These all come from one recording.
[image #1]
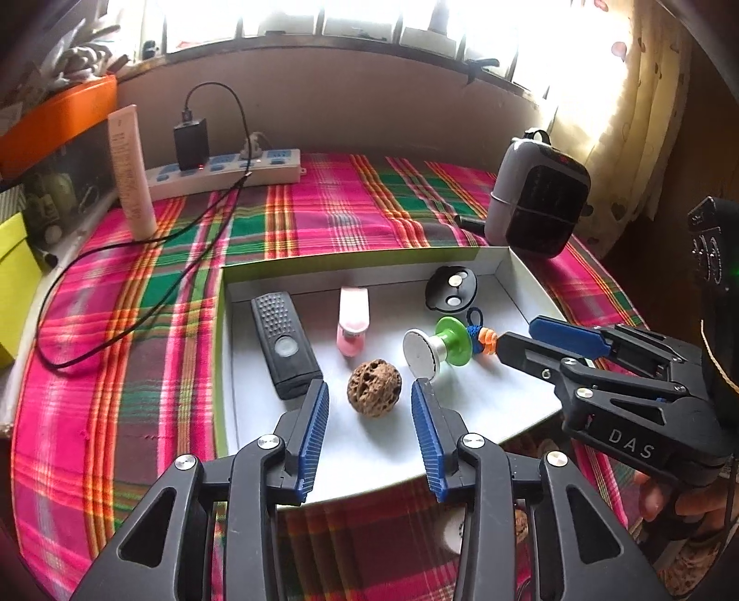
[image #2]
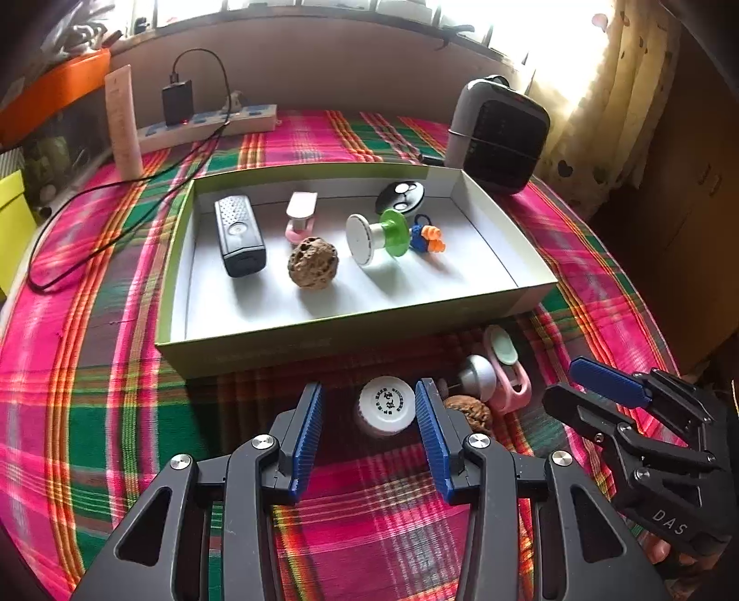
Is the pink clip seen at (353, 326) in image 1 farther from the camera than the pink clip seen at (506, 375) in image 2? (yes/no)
Yes.
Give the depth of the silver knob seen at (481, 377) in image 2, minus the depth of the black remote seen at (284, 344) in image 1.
-21 millimetres.
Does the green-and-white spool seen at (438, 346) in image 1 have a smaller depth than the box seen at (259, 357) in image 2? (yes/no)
No.
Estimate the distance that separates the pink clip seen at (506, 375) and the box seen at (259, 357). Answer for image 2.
127 millimetres.
